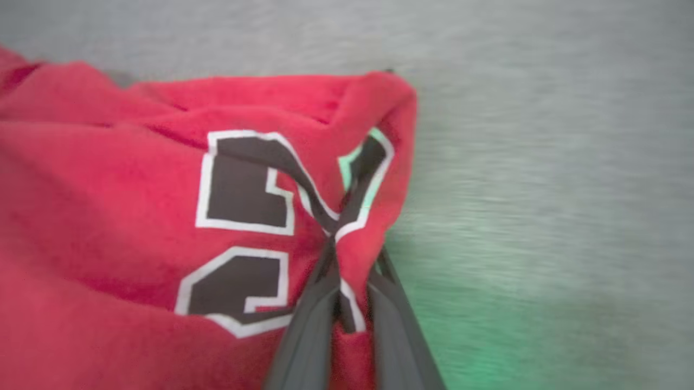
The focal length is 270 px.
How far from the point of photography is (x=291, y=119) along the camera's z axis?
0.097 m

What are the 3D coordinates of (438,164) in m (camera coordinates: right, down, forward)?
(0.035, -0.011, 0.101)

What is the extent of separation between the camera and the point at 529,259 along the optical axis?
3.71 inches

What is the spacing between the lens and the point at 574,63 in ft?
0.347

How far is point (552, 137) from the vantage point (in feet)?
0.330

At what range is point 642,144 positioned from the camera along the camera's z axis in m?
0.098

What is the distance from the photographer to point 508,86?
0.345 feet

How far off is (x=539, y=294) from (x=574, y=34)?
108 mm

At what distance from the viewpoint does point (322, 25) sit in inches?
4.56

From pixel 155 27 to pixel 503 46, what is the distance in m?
0.156

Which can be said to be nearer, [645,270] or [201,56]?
[645,270]

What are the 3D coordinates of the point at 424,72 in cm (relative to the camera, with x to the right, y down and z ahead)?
(3.2, -5.0, 10.8)

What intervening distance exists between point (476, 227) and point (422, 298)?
0.032 m

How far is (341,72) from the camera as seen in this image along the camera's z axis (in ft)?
0.362

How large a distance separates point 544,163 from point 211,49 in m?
0.145

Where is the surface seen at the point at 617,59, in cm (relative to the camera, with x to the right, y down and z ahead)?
(11.4, -5.7, 10.6)

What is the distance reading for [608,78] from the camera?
4.10 inches

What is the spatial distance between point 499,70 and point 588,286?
8.7 centimetres

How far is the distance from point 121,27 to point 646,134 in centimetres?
23.6
